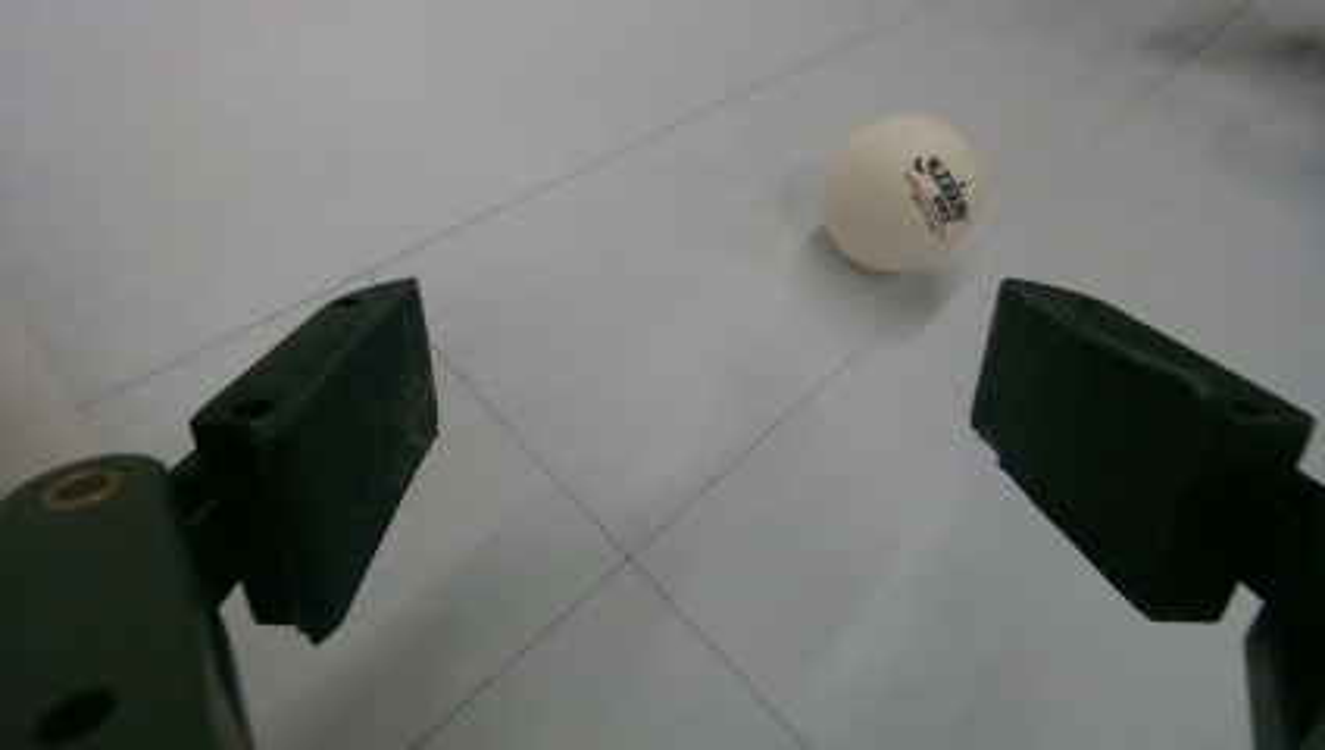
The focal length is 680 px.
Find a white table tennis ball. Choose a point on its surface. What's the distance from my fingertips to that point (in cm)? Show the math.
Where the fingertips would meet: at (691, 345), depth ≈ 10.8 cm
White table tennis ball: at (904, 192), depth ≈ 15.8 cm
Ahead = object depth − fingertip depth = 15.8 − 10.8 = 5.0 cm
Right of the fingertips ≈ 5.2 cm
Down from the fingertips ≈ -3.8 cm
Distance = √(ahead² + right² + down²) = √(5.0² + 5.2² + (-3.8)²) = 8.2 cm
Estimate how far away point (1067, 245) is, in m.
0.21
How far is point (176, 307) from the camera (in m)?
0.14
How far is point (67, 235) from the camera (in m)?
0.15
